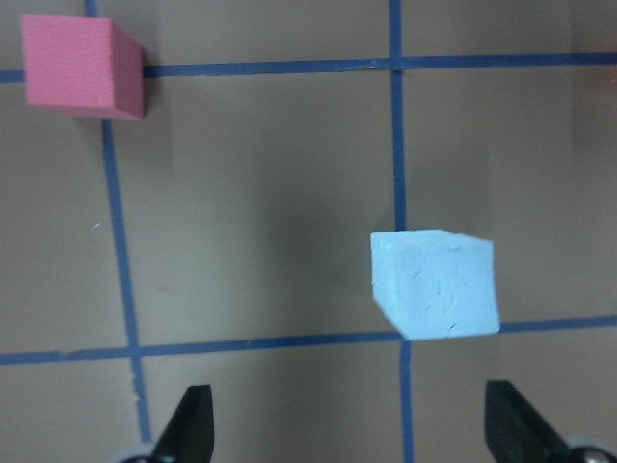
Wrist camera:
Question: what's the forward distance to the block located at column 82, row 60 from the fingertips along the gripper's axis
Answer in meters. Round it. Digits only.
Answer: 0.18

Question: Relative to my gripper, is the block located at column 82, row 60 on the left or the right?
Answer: left

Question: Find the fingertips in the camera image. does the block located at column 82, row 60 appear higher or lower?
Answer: higher

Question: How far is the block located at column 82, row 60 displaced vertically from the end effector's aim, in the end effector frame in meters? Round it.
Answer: up 0.16

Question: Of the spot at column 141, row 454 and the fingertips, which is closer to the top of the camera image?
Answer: the fingertips

